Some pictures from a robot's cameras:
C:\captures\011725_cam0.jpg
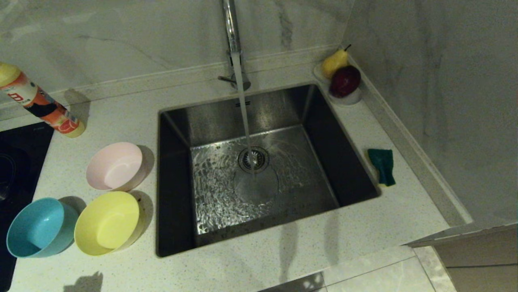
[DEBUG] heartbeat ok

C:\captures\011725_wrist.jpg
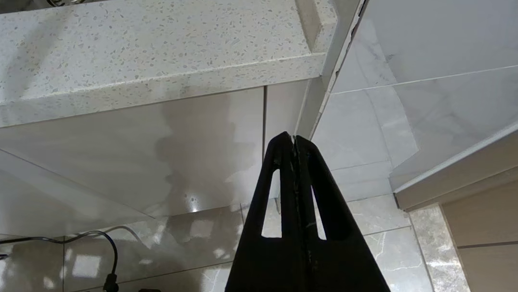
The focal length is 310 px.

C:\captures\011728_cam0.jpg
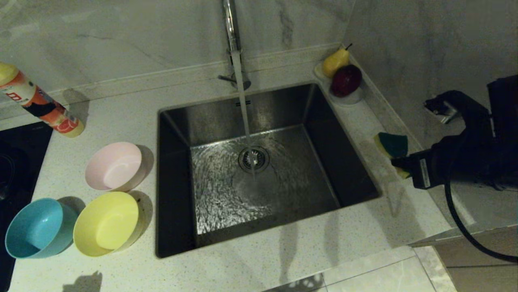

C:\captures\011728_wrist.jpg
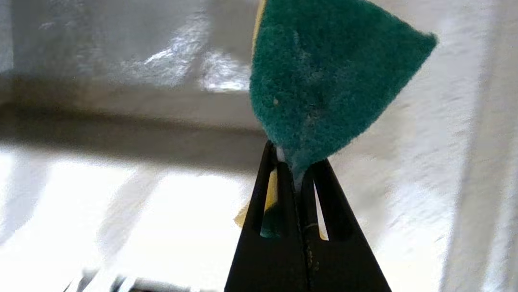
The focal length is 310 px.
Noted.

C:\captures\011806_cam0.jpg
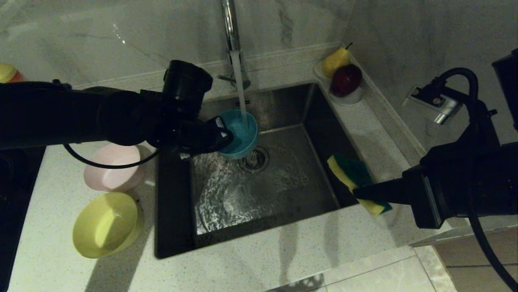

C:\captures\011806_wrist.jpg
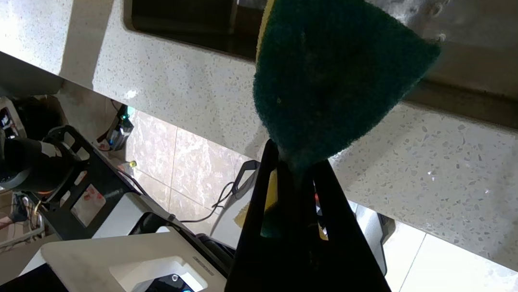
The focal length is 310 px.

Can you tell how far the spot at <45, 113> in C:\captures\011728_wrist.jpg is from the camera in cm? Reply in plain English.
Estimated at 25.6 cm.
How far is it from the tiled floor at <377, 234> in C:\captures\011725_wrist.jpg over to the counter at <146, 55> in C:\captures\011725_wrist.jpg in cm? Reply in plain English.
About 101.4 cm apart.
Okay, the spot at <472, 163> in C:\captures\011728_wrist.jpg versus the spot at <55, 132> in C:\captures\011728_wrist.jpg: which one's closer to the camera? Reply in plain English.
The spot at <472, 163> in C:\captures\011728_wrist.jpg is nearer.
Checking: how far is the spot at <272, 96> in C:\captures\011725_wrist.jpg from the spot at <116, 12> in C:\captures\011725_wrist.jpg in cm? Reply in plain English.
The distance is about 18.0 cm.
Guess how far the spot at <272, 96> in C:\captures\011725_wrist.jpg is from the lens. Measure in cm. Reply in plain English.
Maybe 36.7 cm.
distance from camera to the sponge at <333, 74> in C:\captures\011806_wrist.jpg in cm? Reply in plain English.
That's 9.5 cm.
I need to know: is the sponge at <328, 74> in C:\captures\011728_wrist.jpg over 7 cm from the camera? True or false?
True
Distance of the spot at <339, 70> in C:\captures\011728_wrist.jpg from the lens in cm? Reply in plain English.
Close to 9.7 cm.
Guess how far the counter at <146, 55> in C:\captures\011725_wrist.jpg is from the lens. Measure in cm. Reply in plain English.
It's 29.2 cm away.
